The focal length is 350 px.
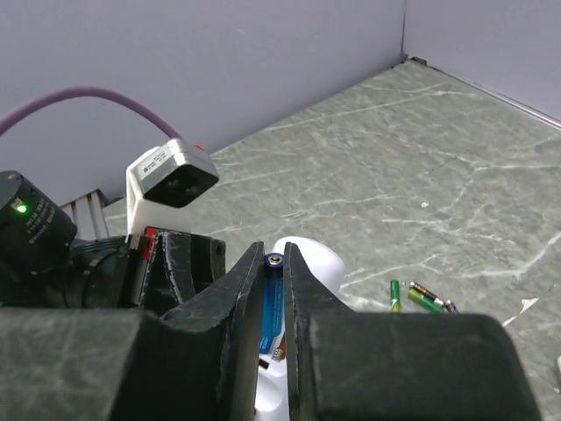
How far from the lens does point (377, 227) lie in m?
0.49

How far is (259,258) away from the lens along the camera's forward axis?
0.403 ft

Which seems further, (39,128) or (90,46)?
(39,128)

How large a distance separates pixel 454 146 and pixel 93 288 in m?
0.56

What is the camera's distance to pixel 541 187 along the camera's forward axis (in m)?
0.49

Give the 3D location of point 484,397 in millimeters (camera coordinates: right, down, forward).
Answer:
(17, 16, 29)

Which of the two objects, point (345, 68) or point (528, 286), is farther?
point (345, 68)

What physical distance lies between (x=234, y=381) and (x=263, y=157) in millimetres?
584

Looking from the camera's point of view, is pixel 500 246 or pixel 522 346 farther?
pixel 500 246

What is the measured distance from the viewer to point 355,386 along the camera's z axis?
29 millimetres

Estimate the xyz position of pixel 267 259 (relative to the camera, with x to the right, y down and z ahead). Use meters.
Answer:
(-0.007, 0.019, 0.131)

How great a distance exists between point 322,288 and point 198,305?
0.107ft

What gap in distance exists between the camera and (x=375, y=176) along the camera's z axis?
556mm

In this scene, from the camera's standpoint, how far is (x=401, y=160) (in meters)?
0.57

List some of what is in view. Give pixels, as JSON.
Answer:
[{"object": "battery", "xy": [273, 307]}]

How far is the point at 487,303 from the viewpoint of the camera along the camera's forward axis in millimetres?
400

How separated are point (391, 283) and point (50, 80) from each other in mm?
549

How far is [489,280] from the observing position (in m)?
0.42
